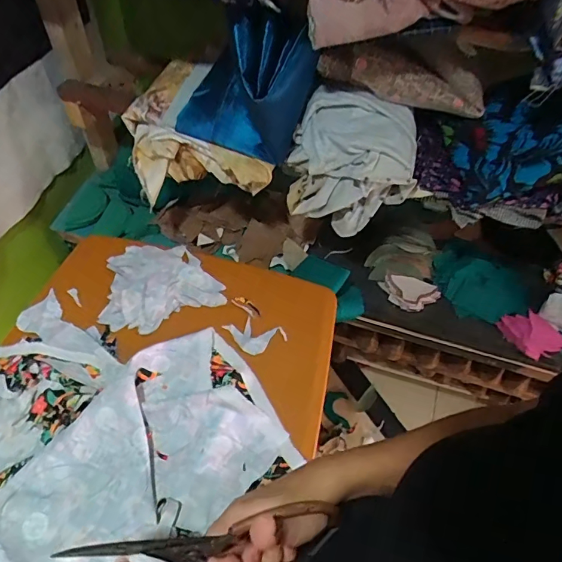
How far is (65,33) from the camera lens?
825 mm

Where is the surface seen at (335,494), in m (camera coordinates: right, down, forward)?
(0.043, 0.167, 0.347)

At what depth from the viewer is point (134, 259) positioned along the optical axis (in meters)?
0.770

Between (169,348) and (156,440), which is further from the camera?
(169,348)

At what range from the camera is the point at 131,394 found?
0.582 meters

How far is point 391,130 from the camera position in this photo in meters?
0.658

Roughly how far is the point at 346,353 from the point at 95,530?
84.9 centimetres

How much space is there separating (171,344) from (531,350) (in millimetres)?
655

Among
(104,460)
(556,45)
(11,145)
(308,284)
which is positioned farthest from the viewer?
(11,145)

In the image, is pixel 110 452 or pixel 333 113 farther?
pixel 333 113

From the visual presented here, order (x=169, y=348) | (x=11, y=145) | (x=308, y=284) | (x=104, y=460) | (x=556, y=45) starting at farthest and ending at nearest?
(x=11, y=145) → (x=308, y=284) → (x=169, y=348) → (x=104, y=460) → (x=556, y=45)

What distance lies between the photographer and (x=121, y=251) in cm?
78.0

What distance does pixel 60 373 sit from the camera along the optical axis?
2.020 feet

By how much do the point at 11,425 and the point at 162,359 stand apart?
208 millimetres

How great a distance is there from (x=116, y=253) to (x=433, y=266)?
0.608 m

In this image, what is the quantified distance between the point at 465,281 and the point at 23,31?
94.6cm

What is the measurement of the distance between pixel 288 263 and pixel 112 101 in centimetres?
46.6

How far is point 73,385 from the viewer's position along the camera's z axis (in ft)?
2.019

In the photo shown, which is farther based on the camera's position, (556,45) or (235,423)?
(235,423)

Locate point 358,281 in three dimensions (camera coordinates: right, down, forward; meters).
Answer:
(0.157, 0.001, 0.897)

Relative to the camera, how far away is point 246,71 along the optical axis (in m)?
0.585

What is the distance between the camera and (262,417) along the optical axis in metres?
0.604

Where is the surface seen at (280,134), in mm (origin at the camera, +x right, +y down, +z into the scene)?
(-1, -218, 659)
